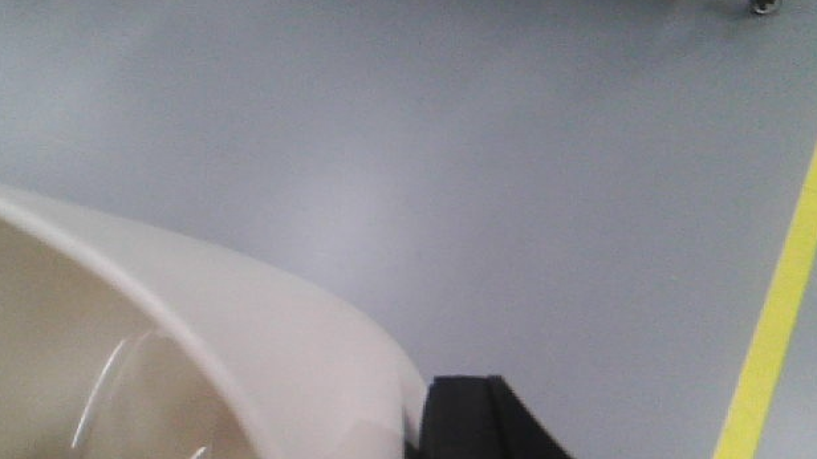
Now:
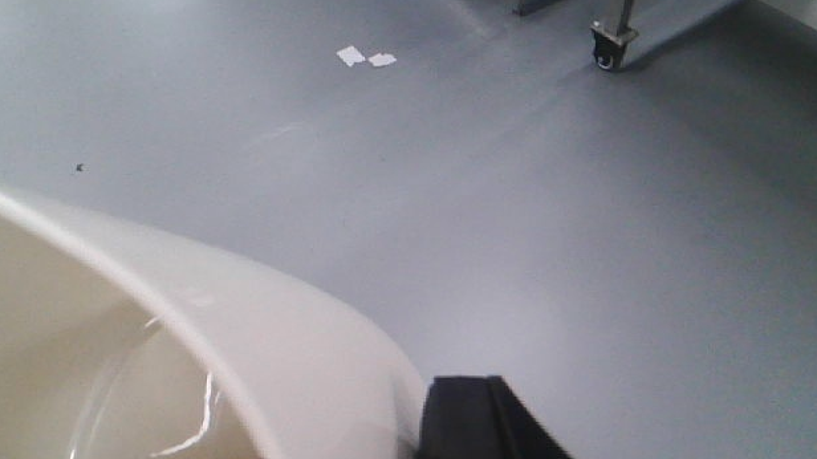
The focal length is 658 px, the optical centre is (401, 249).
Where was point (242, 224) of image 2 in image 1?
[209, 153]
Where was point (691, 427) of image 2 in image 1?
[616, 269]
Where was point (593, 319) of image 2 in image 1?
[528, 196]
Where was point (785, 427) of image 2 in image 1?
[693, 260]
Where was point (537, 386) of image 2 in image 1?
[485, 253]
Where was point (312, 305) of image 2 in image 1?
moved
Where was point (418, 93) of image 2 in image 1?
[359, 32]
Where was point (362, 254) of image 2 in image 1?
[322, 166]
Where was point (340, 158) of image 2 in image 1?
[293, 91]
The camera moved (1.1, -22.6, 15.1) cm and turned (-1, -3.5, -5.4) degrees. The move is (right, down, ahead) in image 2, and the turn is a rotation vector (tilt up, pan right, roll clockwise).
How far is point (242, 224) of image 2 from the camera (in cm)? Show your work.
Same point in image 1: (209, 153)
Lens distortion: small
With the camera's turn undone = (209, 153) rotated by (1, 3.5, 5.4) degrees = (262, 127)
Disparity in y = 127 − 224 = -97 px
Pixels from centre = 127 − 249 = -122 px
Depth = (focal length × move down − pixels from centre × move ahead) ÷ disparity = (658 × (-22.6) − (-122) × 15.1) ÷ (-97) = (-14870.8 − (-1842.2)) ÷ (-97) = -13028.6 ÷ (-97) = 134.3 cm
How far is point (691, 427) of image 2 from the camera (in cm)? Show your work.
Same point in image 1: (616, 269)
Lens distortion: small
With the camera's turn undone = (616, 269) rotated by (1, 3.5, 5.4) degrees = (659, 280)
Disparity in y = 280 − 427 = -147 px
Pixels from centre = 280 − 249 = 31 px
Depth = (focal length × move down − pixels from centre × move ahead) ÷ disparity = (658 × (-22.6) − 31 × 15.1) ÷ (-147) = (-14870.8 − 468.1) ÷ (-147) = -15338.9 ÷ (-147) = 104.3 cm
